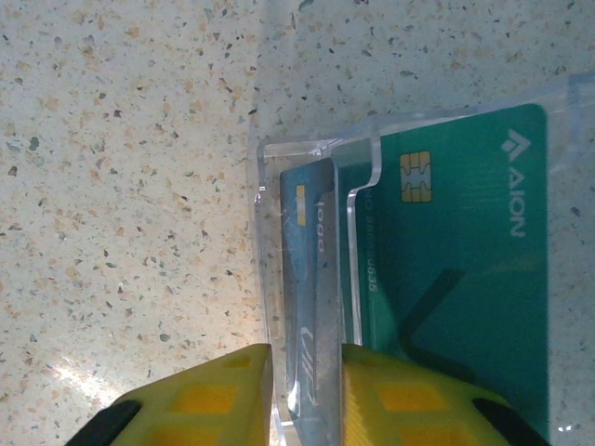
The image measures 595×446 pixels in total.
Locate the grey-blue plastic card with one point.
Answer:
(307, 259)

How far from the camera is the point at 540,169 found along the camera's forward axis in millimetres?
61

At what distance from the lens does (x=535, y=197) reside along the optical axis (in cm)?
6.2

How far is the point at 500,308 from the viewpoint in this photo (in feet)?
0.222

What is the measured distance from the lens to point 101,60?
12.0cm

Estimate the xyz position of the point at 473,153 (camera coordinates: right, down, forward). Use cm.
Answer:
(3.4, -1.4, 7.0)

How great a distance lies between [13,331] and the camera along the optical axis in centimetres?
12.7

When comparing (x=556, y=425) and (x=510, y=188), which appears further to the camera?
(x=556, y=425)

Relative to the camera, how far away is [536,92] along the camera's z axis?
5.11 inches

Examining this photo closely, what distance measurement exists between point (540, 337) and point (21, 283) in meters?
0.153

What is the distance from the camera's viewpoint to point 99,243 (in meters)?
0.126

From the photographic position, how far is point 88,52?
120 millimetres

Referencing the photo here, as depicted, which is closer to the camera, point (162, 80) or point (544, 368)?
point (544, 368)

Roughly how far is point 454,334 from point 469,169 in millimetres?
34

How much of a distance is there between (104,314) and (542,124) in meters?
0.138

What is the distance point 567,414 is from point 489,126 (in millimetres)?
138

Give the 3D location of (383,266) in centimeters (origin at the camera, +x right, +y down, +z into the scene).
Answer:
(2.1, 1.0, 9.1)

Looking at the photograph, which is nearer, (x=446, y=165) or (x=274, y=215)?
(x=446, y=165)
